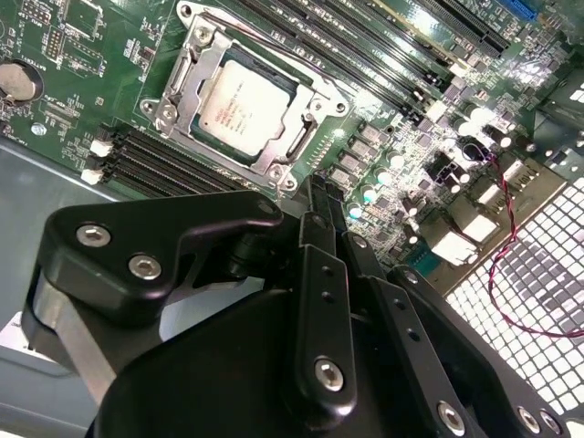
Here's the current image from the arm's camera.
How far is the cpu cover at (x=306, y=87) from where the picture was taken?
It's about 7.6 in away.
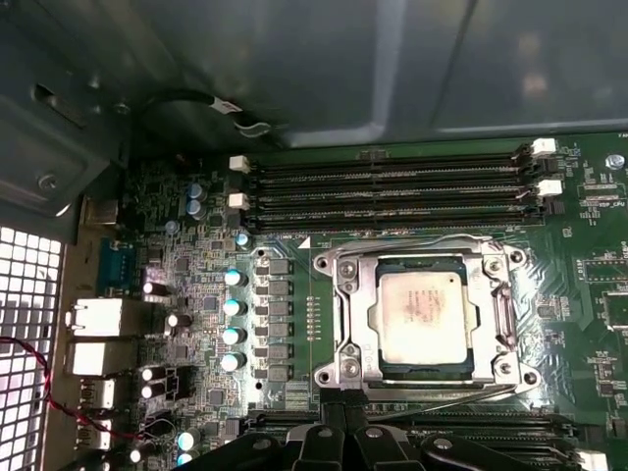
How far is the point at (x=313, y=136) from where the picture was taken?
It's about 8.2 in away.
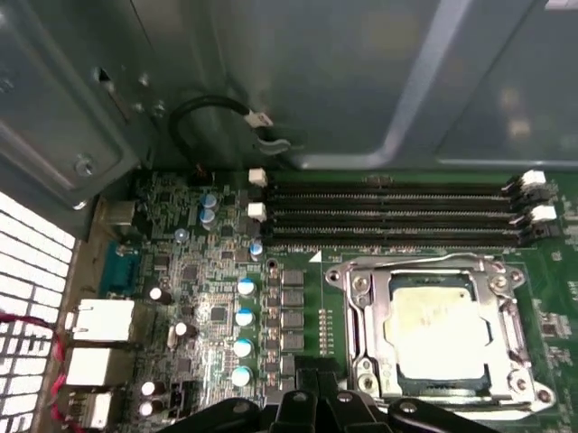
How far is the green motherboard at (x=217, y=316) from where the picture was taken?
It's about 7.0 in away.
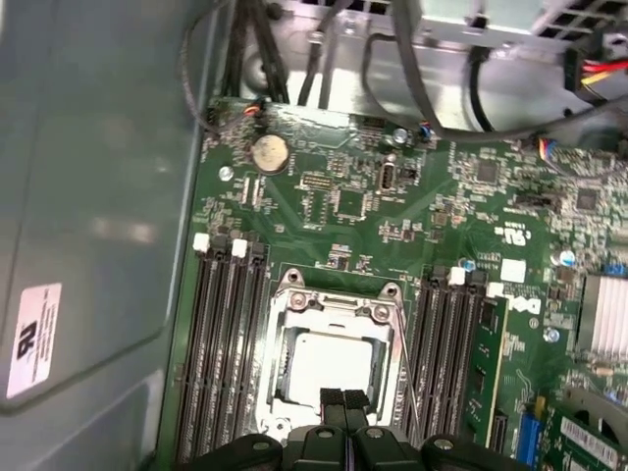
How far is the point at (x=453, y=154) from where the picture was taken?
It's about 8.6 in away.
